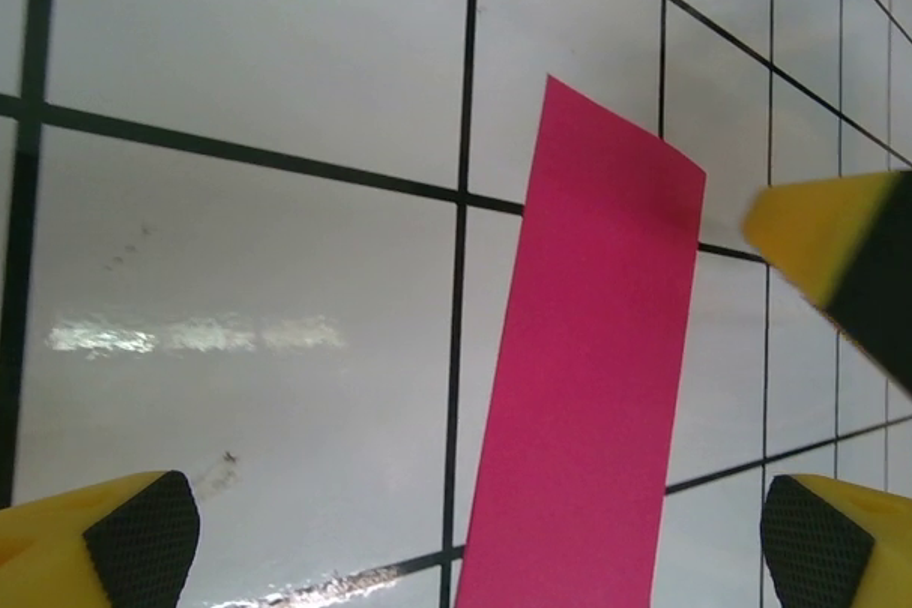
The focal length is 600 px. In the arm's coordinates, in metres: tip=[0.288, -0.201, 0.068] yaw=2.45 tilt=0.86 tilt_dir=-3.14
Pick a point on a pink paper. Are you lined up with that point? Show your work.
Pink paper: at (561, 544)
Where the gripper would land if it went straight down: (307, 439)
Error right in the picture: about 0.090 m
Error up in the picture: about -0.046 m
Picture right, in the arm's axes = (cos(yaw), sin(yaw)) = (cos(2.45), sin(2.45)) = (-0.770, 0.638)
Picture up, in the arm's axes = (-sin(yaw), cos(yaw)) = (-0.638, -0.770)
Move = error right * picture right + error up * picture up = 0.090 * (-0.770, 0.638) + (-0.046) * (-0.638, -0.770) = (-0.040, 0.093) m
Target = tip + move = (0.288, -0.201) + (-0.040, 0.093) = (0.248, -0.108) m
Length of the move = sqrt((-0.040)^2 + 0.093^2) = 0.101 m
Lined up (within 0.02 m)? 0.101 >= 0.02, so no
